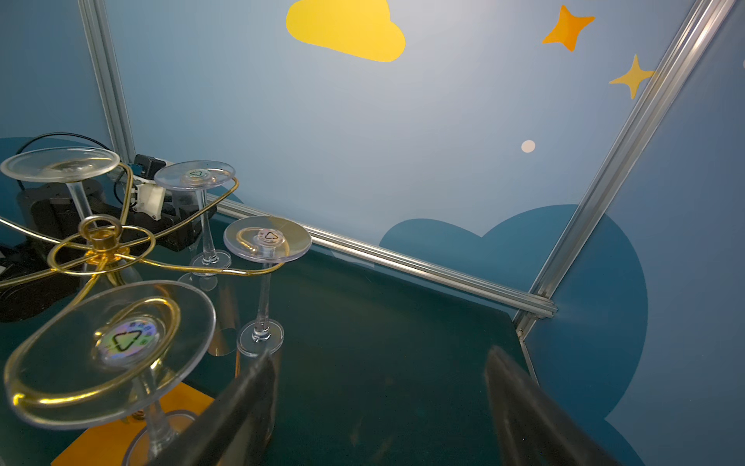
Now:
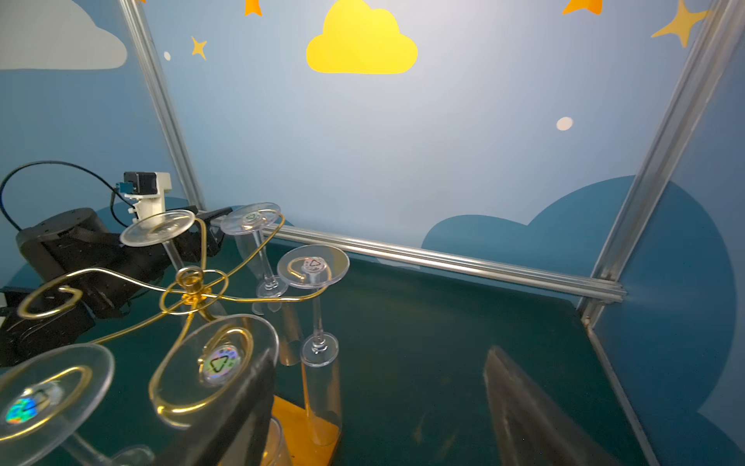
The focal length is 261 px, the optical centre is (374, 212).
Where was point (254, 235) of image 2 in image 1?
[197, 195]
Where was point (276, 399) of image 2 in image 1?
[197, 393]
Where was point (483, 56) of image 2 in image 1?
[466, 65]
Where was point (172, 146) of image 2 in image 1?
[103, 85]
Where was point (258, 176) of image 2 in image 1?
[210, 142]
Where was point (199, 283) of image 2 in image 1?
[113, 239]
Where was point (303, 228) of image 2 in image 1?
[252, 207]
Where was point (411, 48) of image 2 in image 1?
[399, 39]
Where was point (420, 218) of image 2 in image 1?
[382, 216]
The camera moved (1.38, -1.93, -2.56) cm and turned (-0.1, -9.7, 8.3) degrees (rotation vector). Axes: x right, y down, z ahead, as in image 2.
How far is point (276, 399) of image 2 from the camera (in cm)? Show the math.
In image 1: (197, 393)
Lens distortion: small, but non-square pixels can throw off triangulation
Depth by eye: about 45.1 cm
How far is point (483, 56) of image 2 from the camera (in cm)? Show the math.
In image 1: (466, 65)
Lens distortion: small, but non-square pixels can throw off triangulation
Depth by eye: about 51.0 cm
